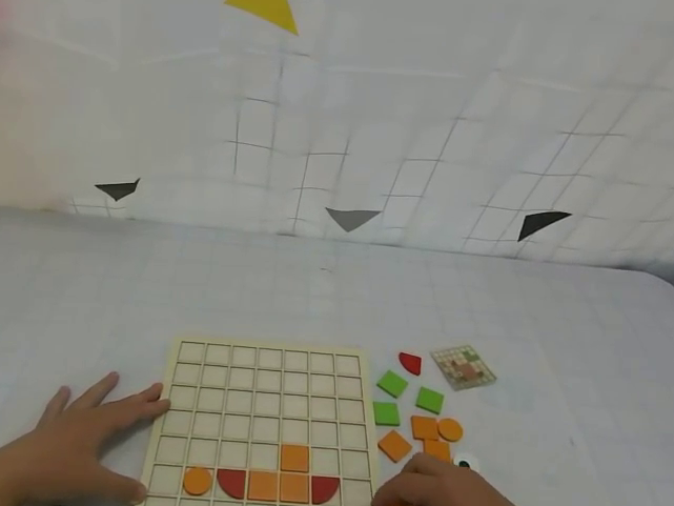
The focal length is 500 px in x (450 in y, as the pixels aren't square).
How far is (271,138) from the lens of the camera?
58.9 cm

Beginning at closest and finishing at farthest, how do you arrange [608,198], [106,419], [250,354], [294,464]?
[106,419] → [294,464] → [250,354] → [608,198]

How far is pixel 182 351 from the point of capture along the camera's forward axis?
0.53 metres

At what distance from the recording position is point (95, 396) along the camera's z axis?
1.531 feet

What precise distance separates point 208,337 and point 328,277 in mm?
192

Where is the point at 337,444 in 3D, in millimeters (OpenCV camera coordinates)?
(0, 209, 497)

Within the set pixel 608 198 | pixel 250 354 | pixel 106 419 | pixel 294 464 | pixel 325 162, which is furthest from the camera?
pixel 608 198

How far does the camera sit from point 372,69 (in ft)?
1.72

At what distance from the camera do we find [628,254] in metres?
0.81

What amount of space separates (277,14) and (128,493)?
495 millimetres

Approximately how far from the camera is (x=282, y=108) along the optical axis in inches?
21.92

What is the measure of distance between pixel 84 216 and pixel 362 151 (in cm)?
39.9

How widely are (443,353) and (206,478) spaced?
1.012ft

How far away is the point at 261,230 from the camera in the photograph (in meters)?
0.71

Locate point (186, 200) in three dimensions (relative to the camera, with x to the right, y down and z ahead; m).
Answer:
(-0.207, -0.080, 0.665)

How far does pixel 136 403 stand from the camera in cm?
46.6

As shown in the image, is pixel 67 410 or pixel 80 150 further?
pixel 80 150

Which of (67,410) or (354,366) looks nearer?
(67,410)

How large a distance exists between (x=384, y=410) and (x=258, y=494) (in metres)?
0.16

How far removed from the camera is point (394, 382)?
0.57 metres

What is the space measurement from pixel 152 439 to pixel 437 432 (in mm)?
287

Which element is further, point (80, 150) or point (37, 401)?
point (80, 150)

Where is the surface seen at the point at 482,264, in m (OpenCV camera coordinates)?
(0.209, 0.018, 0.759)
